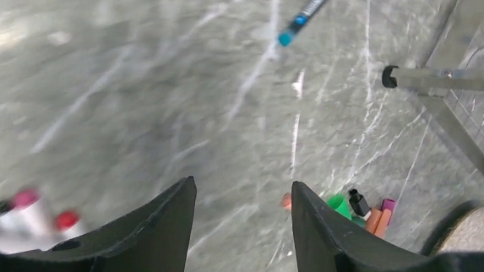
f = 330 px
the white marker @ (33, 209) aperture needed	0.6 in
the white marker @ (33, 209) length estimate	1.2 in
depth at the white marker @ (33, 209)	7.4 in
